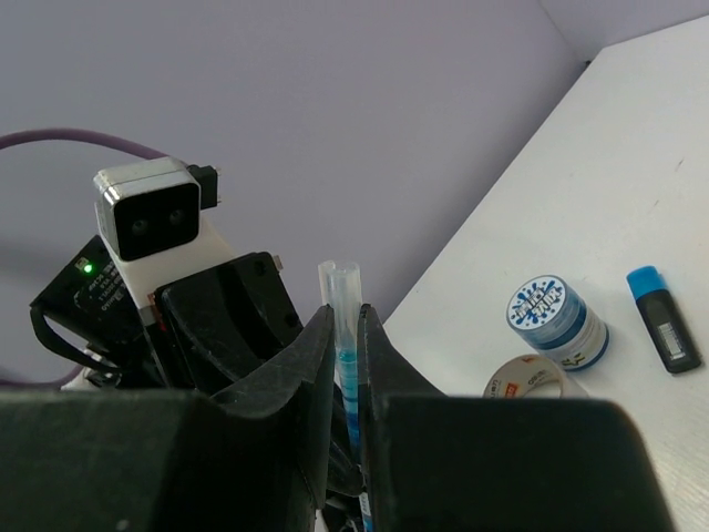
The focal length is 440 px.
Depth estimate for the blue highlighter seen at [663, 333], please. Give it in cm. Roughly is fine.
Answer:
35
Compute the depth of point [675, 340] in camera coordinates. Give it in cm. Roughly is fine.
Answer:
34
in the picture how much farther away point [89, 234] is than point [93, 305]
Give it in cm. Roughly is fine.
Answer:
35
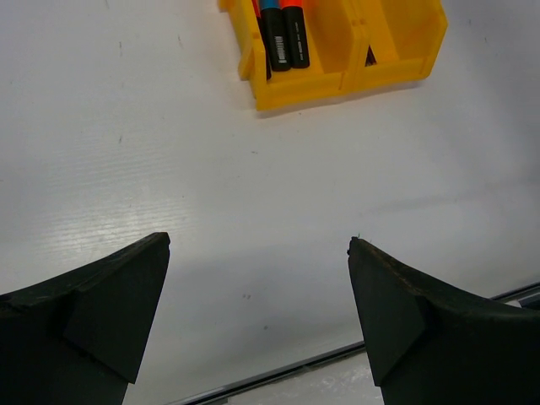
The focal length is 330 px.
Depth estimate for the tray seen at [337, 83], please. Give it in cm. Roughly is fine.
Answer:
38
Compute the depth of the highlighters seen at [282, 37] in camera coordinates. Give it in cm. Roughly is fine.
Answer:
39
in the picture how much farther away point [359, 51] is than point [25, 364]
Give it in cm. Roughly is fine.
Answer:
30
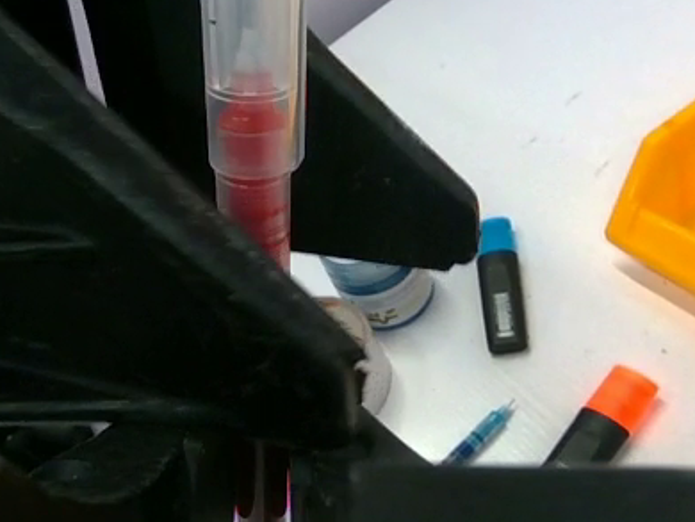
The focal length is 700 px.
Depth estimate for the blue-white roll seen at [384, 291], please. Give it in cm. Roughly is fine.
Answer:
46
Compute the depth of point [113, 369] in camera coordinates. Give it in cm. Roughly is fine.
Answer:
9
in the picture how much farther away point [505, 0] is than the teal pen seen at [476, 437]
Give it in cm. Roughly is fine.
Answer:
30
